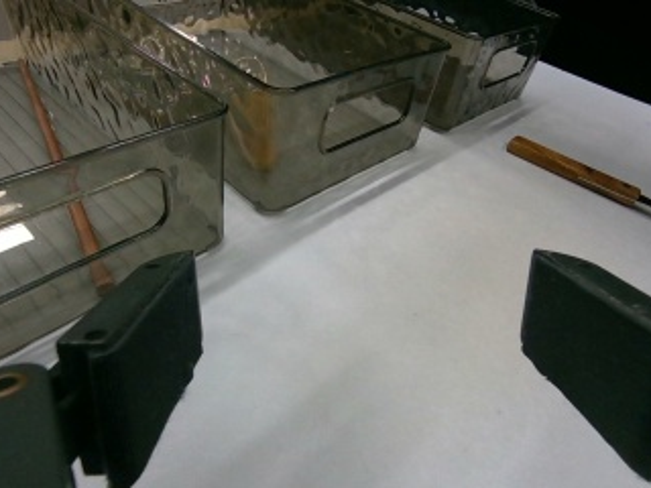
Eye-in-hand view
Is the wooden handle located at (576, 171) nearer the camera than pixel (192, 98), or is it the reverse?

pixel (192, 98)

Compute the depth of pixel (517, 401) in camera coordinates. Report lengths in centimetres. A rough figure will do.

19

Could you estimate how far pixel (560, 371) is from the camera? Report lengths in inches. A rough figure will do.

3

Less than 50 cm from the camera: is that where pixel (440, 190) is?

yes

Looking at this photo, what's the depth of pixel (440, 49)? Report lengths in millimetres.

277

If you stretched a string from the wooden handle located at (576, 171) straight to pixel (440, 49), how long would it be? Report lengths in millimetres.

142

